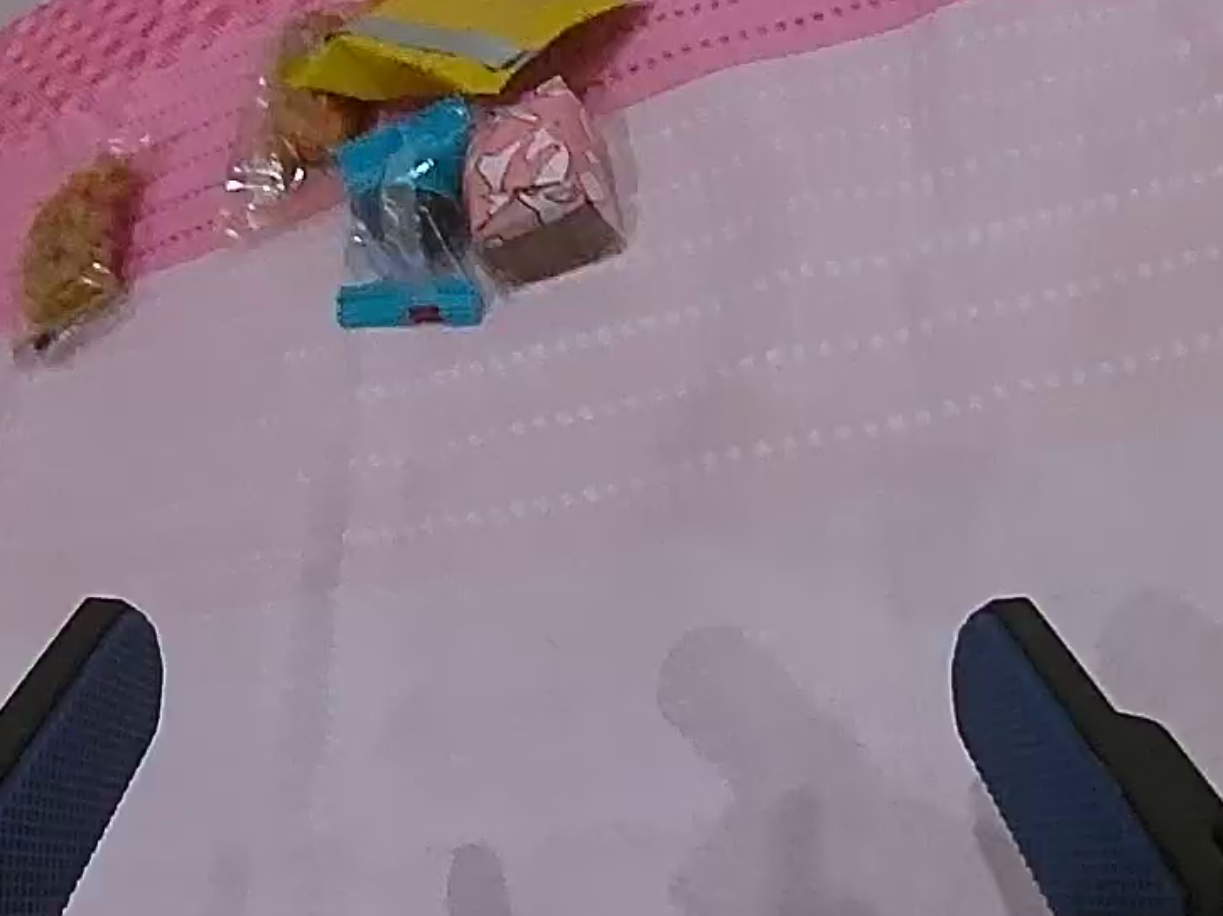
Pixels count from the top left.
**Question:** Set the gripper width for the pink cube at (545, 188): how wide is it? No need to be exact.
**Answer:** 4cm

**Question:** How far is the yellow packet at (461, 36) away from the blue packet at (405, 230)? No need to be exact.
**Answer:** 7cm

